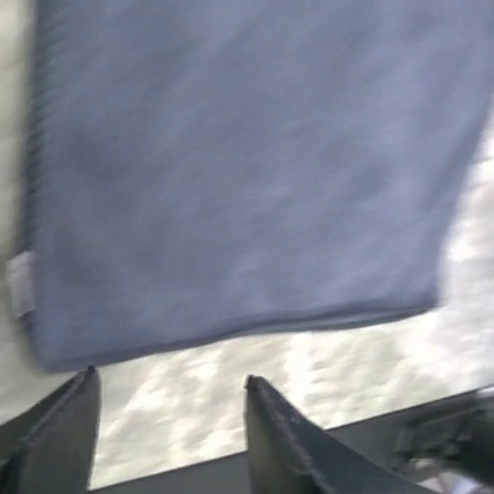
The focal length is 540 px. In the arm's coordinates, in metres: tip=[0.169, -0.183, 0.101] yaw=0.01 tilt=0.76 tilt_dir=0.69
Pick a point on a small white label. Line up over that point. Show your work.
Small white label: at (21, 267)
Spot straight below the gripper: (42, 283)
Gap right in the image ~ -0.007 m
Gap up in the image ~ 0.008 m
Image right, in the arm's axes = (cos(yaw), sin(yaw)) = (cos(0.01), sin(0.01)) = (1.000, 0.010)
Image up, in the arm's axes = (-sin(yaw), cos(yaw)) = (-0.010, 1.000)
Move = gap right * image right + gap up * image up = -0.007 * (1.000, 0.010) + 0.008 * (-0.010, 1.000) = (-0.007, 0.008) m
Goal = tip + move = (0.169, -0.183) + (-0.007, 0.008) = (0.162, -0.175) m
Distance to move = sqrt((-0.007)**2 + 0.008**2) = 0.011 m
Already lined up (within 0.02 m)? 0.011 < 0.02, so yes
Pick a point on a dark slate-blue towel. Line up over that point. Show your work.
Dark slate-blue towel: at (252, 151)
Spot straight below the gripper: (42, 283)
Gap right in the image ~ 0.101 m
Gap up in the image ~ 0.045 m
Image right, in the arm's axes = (cos(yaw), sin(yaw)) = (cos(0.01), sin(0.01)) = (1.000, 0.010)
Image up, in the arm's axes = (-sin(yaw), cos(yaw)) = (-0.010, 1.000)
Move = gap right * image right + gap up * image up = 0.101 * (1.000, 0.010) + 0.045 * (-0.010, 1.000) = (0.101, 0.046) m
Goal = tip + move = (0.169, -0.183) + (0.101, 0.046) = (0.270, -0.137) m
Distance to move = sqrt(0.101**2 + 0.046**2) = 0.111 m
Already lined up (within 0.02 m)? 0.111 >= 0.02, so no
